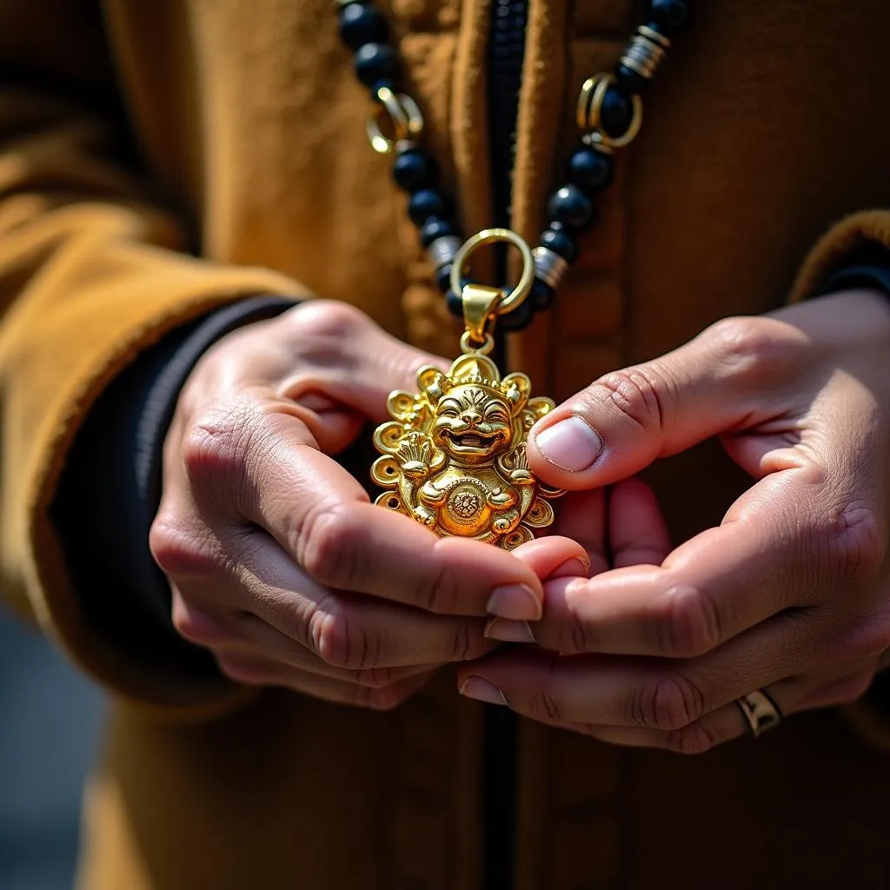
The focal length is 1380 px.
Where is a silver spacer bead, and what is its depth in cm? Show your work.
Position in the image: (645, 51)
Opposite edges: (635, 71), (656, 31)
Apparent span = √((656 − 635)² + (71 − 31)²) = 45 px
Real span ≈ 1.0 cm
Depth = focal length × real span ÷ apparent span = 1380 × 1.0 ÷ 45 = 30.7 cm
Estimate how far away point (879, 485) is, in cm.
29.0
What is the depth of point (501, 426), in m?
0.318
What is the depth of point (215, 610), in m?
0.317
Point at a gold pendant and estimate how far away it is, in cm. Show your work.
Position in the image: (468, 429)
Opposite edges: (456, 533), (491, 229)
Apparent span = √((491 − 456)² + (533 − 229)²) = 306 px
Real span ≈ 7.1 cm
Depth = focal length × real span ÷ apparent span = 1380 × 7.1 ÷ 306 = 32.0 cm
